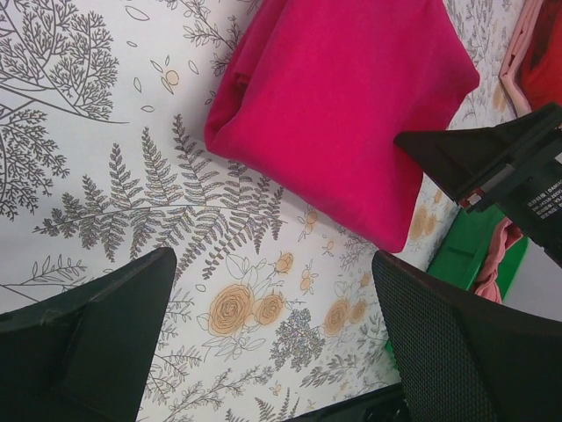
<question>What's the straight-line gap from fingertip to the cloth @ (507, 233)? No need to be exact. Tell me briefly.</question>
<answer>Looks like 441 mm.</answer>
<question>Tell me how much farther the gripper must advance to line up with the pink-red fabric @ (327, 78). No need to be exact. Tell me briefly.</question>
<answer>123 mm in the pointing direction.</answer>
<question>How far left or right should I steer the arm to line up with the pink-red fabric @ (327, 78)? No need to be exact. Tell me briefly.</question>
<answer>Around 34 mm right.</answer>
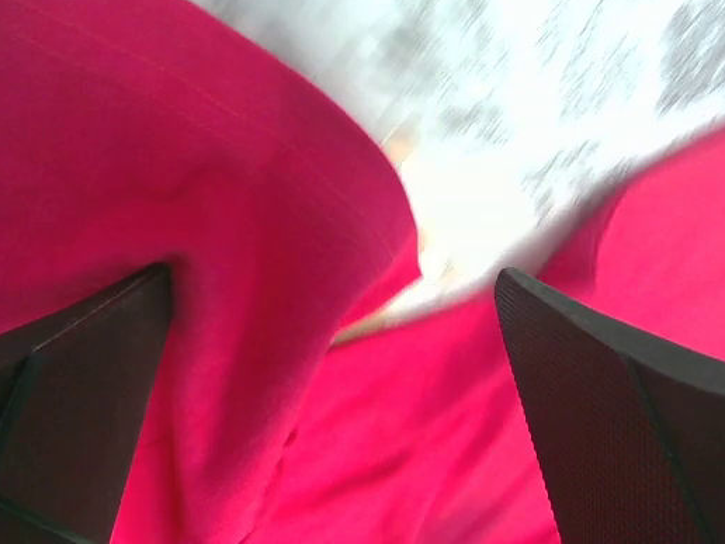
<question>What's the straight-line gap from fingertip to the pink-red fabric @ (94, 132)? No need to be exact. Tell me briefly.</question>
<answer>Looks like 69 mm.</answer>
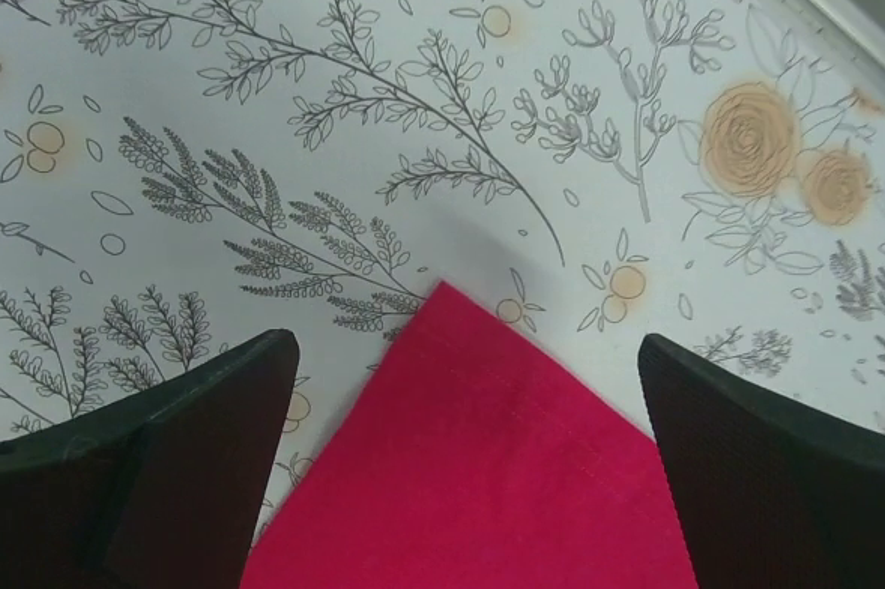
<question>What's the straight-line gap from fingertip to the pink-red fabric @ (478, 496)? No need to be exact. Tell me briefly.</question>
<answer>Looks like 73 mm.</answer>
